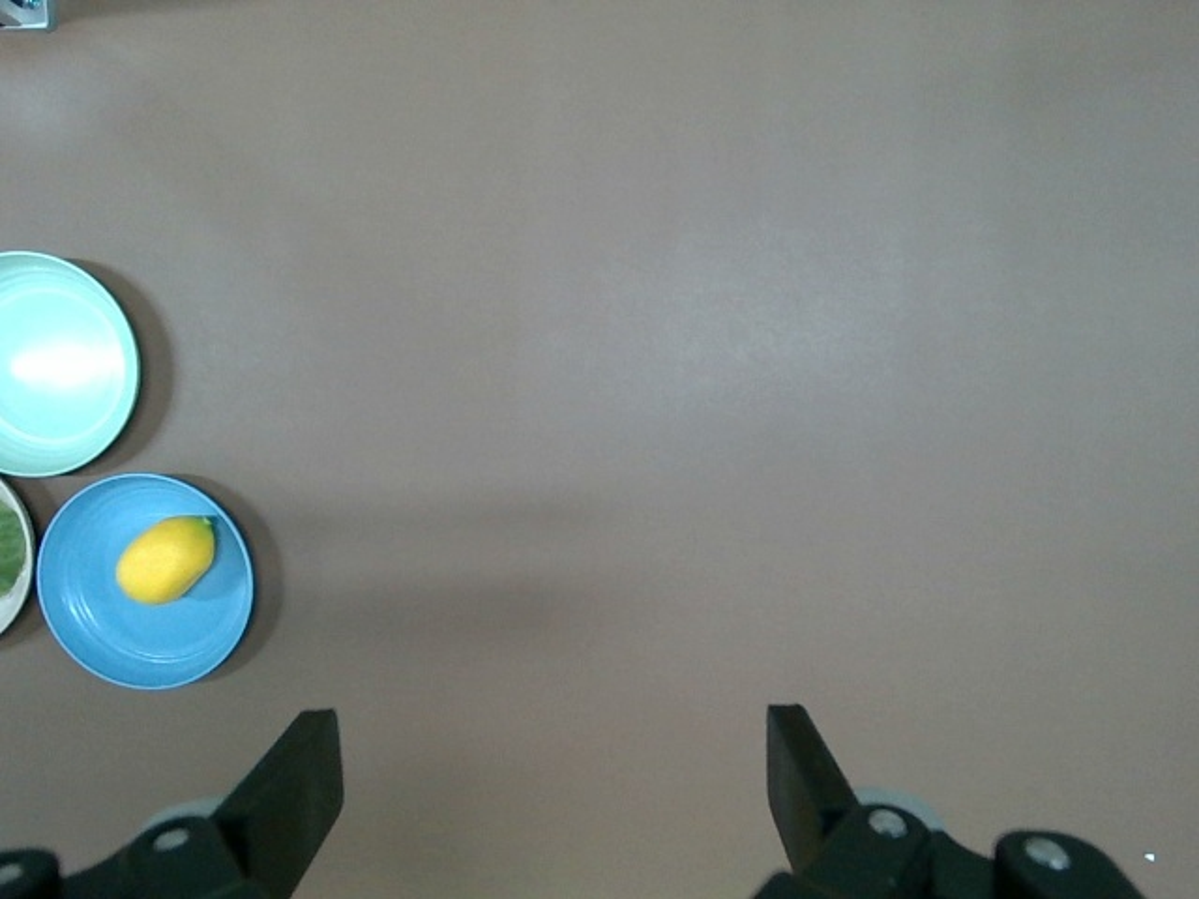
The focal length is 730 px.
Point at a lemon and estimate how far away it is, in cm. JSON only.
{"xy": [167, 562], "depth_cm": 59.4}
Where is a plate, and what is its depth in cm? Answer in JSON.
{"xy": [115, 648], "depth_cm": 67.0}
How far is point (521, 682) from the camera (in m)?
0.663
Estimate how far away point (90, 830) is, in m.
0.697
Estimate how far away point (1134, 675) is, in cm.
63.4
